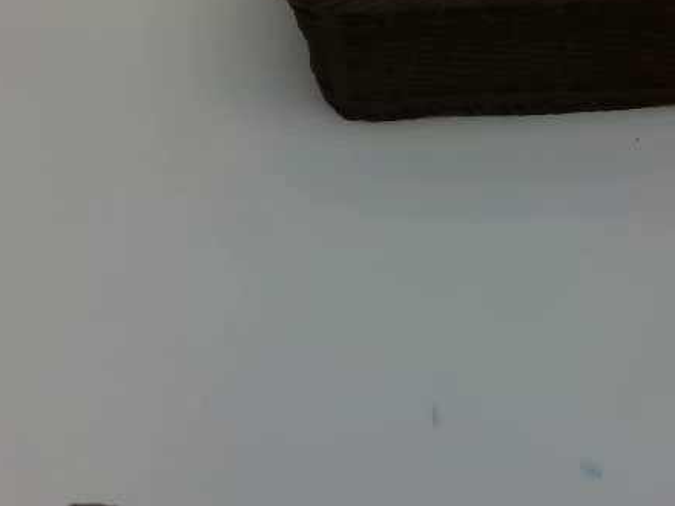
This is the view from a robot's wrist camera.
How far from the camera would you say point (336, 190) is (centimeters)? No need to be exact.
51 cm

Need to know if point (284, 52) is further from the camera than point (45, 229).
Yep

Is it point (304, 59) or point (39, 293) that's farther from the camera?
Point (304, 59)

